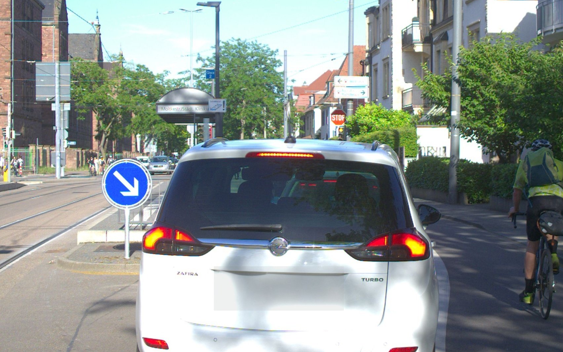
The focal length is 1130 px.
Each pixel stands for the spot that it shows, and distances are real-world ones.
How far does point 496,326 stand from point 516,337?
774 millimetres

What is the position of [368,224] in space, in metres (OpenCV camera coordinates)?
(0.47, 0.26, 6.23)

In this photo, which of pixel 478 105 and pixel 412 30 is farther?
pixel 412 30

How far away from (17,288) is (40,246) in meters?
6.08

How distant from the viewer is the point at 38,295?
1236 centimetres

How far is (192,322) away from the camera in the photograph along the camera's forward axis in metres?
6.35

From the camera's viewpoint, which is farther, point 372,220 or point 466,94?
point 466,94

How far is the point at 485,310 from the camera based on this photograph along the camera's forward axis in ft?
38.7

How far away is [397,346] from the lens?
20.4 feet

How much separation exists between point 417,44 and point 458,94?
3101 cm

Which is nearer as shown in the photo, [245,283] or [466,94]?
[245,283]

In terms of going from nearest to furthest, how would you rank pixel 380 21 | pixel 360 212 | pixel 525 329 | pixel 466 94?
1. pixel 360 212
2. pixel 525 329
3. pixel 466 94
4. pixel 380 21

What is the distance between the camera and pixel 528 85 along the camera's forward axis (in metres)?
30.0

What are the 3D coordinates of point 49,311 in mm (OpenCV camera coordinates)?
(-2277, 1320, 11088)

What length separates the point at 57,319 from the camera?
34.5 feet

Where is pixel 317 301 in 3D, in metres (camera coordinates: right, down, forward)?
(0.20, 0.68, 6.24)

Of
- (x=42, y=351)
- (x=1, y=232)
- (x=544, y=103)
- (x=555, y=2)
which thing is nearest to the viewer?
(x=42, y=351)

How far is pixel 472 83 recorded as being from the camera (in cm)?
3541

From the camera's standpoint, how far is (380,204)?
6.33 m

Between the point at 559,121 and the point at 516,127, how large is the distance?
578cm

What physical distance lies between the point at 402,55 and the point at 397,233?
61849mm

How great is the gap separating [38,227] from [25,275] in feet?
31.5

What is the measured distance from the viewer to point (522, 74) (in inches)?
1218
